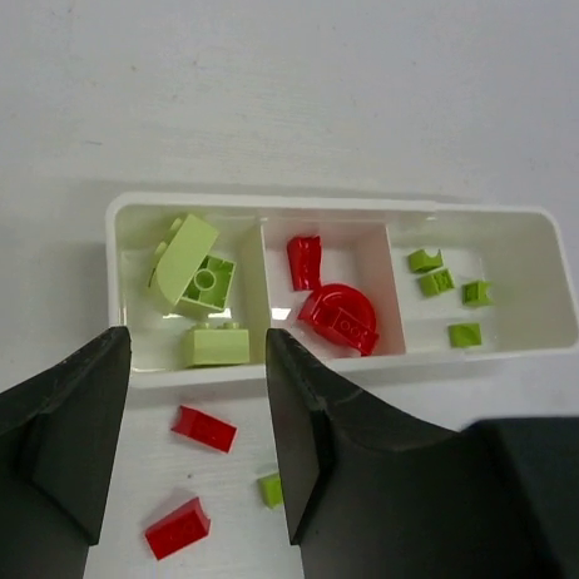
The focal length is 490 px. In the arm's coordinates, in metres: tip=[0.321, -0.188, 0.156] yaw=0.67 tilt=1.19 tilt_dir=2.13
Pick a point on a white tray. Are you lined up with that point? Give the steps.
White tray: pixel (133, 246)
Going straight down, the gripper lands at: (161, 371)
Gap right in the picture ≈ -0.012 m
Gap up in the picture ≈ 0.080 m
Picture right, in the arm's axes = (cos(yaw), sin(yaw)) = (cos(0.67), sin(0.67)) = (0.784, 0.621)
Picture up, in the arm's axes = (-sin(yaw), cos(yaw)) = (-0.621, 0.784)
Move = gap right × picture right + gap up × picture up = -0.012 × (0.784, 0.621) + 0.080 × (-0.621, 0.784) = (-0.059, 0.055) m
New position = tip + move = (0.321, -0.188) + (-0.059, 0.055) = (0.262, -0.133) m
Distance to move = √((-0.059)² + 0.055²) = 0.081 m
Lined up (within 0.02 m)? 0.081 ≥ 0.02, so no
